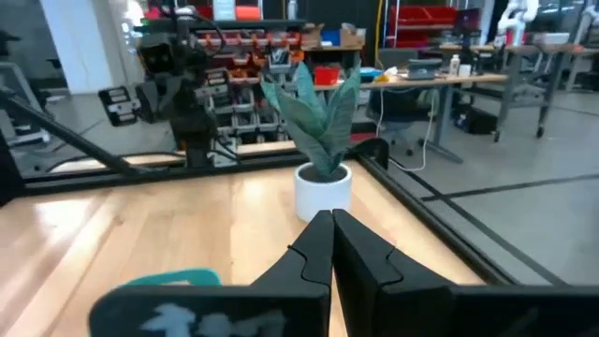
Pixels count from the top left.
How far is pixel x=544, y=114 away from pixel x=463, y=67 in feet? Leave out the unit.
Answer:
5.2
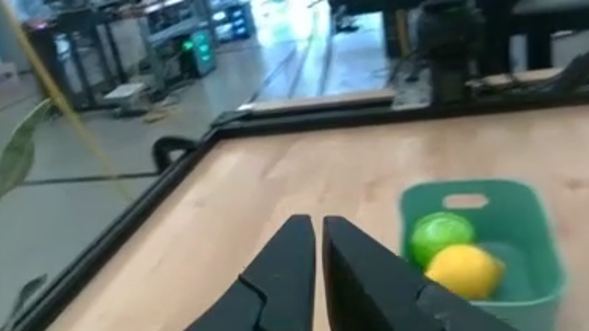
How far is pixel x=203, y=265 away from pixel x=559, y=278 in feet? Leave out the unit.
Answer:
1.0
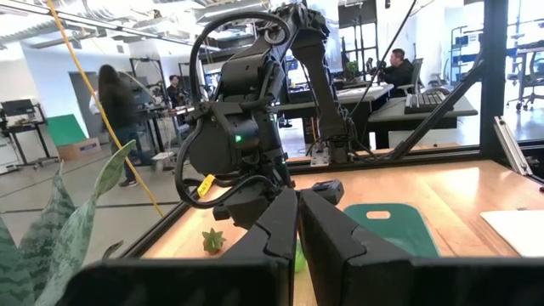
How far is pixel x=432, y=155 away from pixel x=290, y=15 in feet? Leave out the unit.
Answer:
1.7
